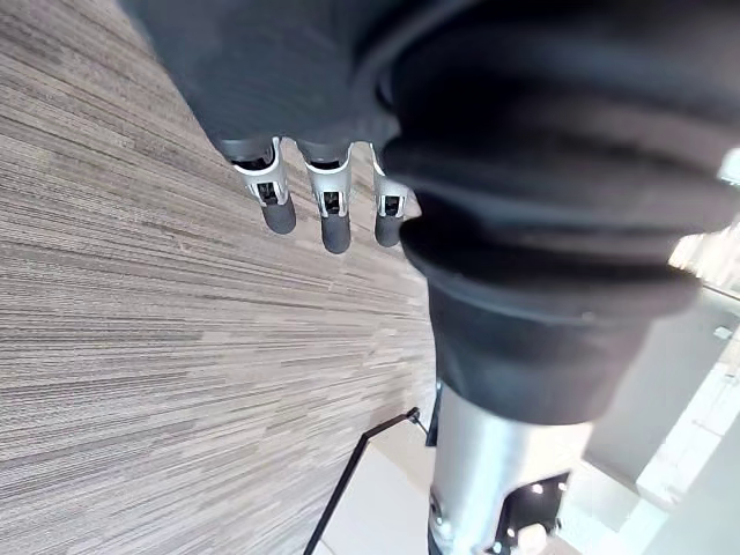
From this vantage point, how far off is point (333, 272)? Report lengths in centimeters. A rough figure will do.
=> 106 centimeters
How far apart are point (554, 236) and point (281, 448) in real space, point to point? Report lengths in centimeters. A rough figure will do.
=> 152 centimeters
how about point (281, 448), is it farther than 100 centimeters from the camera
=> yes
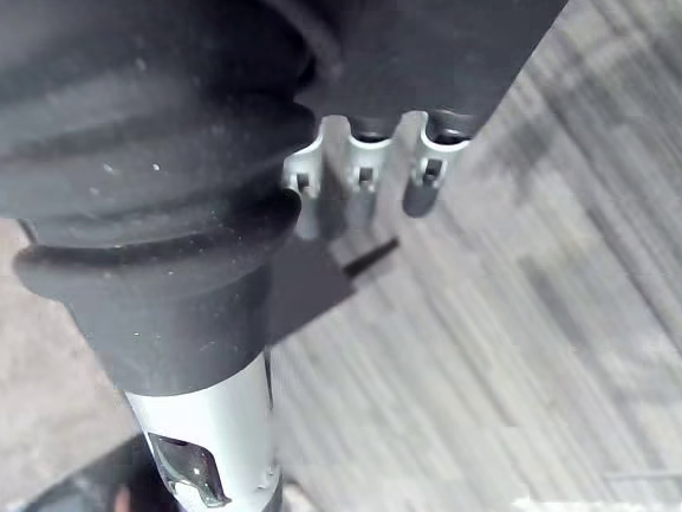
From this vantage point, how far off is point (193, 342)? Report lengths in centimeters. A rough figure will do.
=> 7 centimeters
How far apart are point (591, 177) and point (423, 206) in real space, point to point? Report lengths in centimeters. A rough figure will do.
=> 49 centimeters
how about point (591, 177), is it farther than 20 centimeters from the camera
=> yes
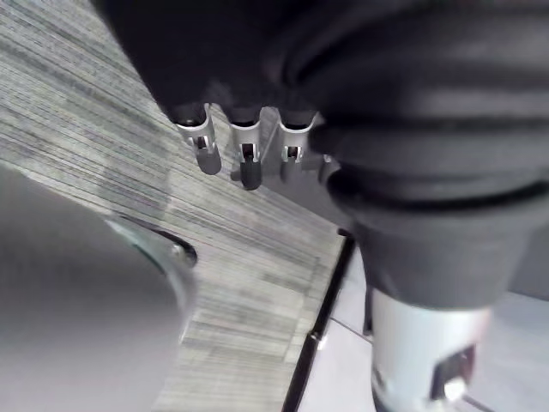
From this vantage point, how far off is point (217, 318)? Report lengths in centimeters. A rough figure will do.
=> 60 centimeters
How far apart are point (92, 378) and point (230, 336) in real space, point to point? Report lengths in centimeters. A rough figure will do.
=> 56 centimeters
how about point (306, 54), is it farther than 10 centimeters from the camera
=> no
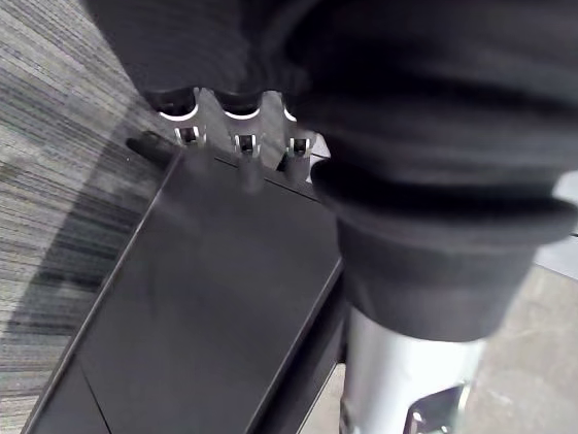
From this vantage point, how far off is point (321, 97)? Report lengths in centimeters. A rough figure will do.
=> 7 centimeters
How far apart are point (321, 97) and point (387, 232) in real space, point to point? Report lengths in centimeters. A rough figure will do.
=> 3 centimeters
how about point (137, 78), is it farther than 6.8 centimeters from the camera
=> yes
